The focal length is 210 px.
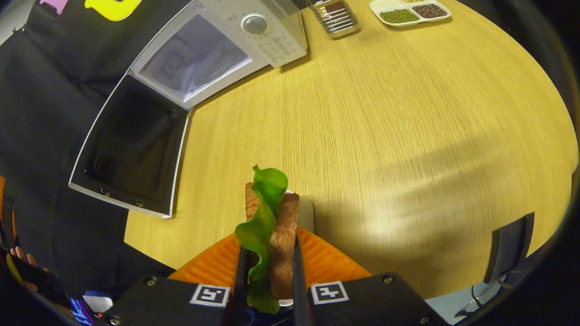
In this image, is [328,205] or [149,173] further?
[149,173]

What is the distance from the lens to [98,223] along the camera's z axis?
2.570 feet

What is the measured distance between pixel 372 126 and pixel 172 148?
1.441ft

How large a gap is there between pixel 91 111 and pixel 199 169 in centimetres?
97.8

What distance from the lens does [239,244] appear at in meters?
0.117

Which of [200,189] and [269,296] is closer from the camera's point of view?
[269,296]

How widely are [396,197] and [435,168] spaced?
5.6cm

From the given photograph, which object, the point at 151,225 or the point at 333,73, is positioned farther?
the point at 151,225

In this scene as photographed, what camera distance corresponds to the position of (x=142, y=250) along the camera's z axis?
0.426 meters

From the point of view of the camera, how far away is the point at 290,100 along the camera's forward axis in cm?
34.6

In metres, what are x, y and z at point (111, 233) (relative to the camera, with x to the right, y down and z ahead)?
(-1.020, 0.512, 0.829)

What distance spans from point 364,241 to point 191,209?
12.58 inches

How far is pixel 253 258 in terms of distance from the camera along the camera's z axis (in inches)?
4.29

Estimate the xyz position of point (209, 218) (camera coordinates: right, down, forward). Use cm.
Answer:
(-13.6, 11.2, 33.4)

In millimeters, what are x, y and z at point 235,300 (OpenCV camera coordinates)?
(-20, 66, 68)

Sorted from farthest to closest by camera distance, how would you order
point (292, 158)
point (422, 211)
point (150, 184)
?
point (150, 184) > point (292, 158) > point (422, 211)

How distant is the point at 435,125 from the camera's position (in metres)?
0.198

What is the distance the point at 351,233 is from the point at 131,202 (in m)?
0.372

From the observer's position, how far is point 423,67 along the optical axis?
0.226 metres

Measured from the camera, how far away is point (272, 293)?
0.324ft

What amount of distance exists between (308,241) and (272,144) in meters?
0.225

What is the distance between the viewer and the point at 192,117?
1.764 ft

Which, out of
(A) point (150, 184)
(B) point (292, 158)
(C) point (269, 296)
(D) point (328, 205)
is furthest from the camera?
(A) point (150, 184)
